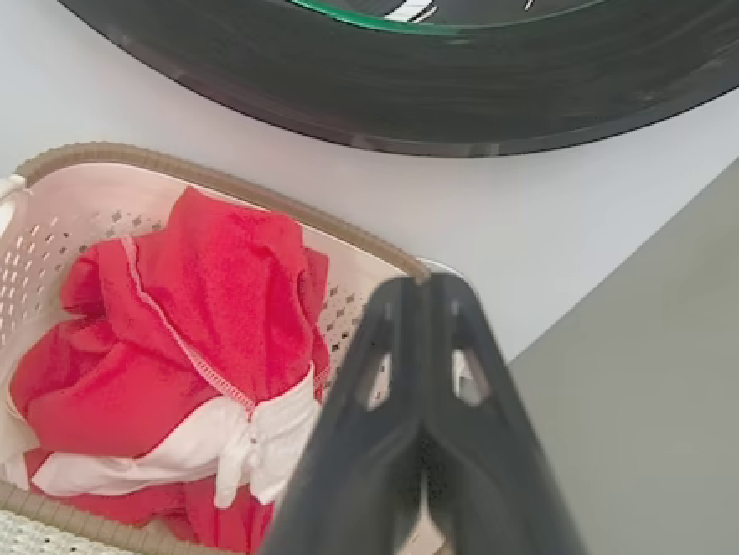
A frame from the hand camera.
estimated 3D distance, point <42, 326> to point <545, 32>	13.2 inches
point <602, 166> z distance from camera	19.4 inches
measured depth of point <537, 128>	16.6 inches
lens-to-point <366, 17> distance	15.4 inches
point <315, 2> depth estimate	15.3 inches
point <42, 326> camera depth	19.7 inches
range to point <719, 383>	34.3 inches
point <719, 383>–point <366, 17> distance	25.8 inches
